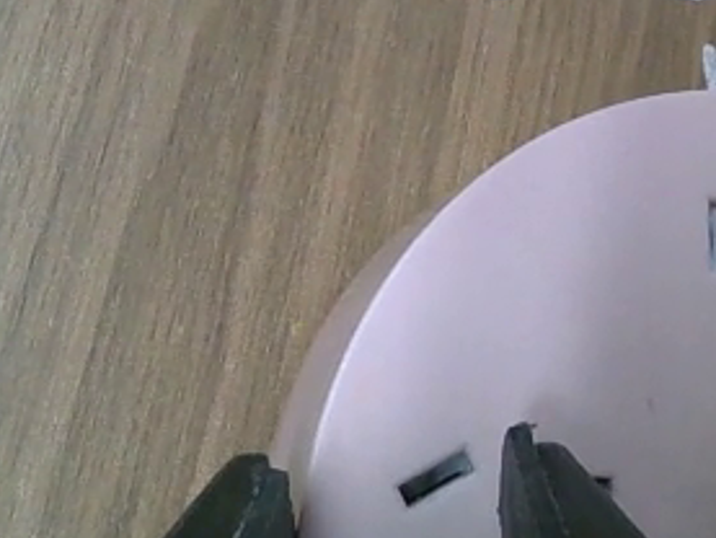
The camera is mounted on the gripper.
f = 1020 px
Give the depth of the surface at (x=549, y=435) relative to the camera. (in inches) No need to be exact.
4 in

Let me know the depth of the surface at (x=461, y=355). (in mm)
97 mm

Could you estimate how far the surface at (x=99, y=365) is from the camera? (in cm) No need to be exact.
12 cm

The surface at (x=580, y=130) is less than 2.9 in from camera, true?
No

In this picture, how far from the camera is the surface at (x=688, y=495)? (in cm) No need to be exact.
10 cm

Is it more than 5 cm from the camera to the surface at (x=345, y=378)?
Yes

